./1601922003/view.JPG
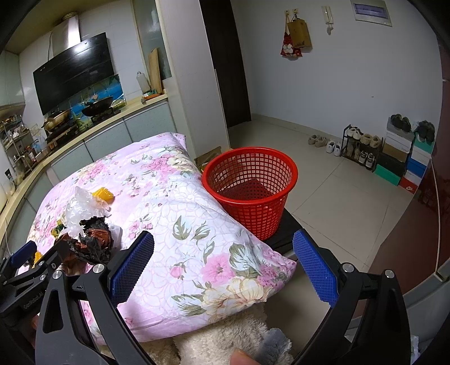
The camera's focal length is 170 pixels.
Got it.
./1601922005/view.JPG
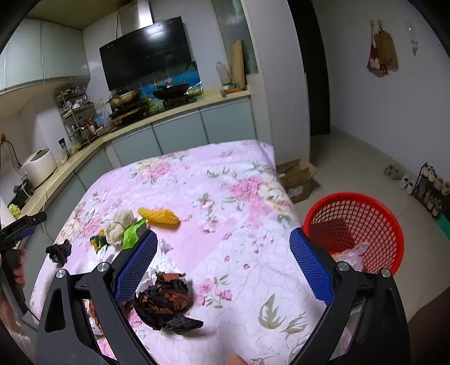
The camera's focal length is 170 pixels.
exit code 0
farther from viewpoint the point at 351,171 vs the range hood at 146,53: the point at 351,171
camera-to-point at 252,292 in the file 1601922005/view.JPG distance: 180 mm
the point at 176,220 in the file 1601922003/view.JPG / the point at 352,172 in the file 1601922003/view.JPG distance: 1565 mm
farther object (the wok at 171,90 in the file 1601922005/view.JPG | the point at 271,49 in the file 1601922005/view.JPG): the wok at 171,90 in the file 1601922005/view.JPG
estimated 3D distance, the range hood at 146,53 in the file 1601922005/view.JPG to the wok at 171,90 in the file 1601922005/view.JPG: 548 mm
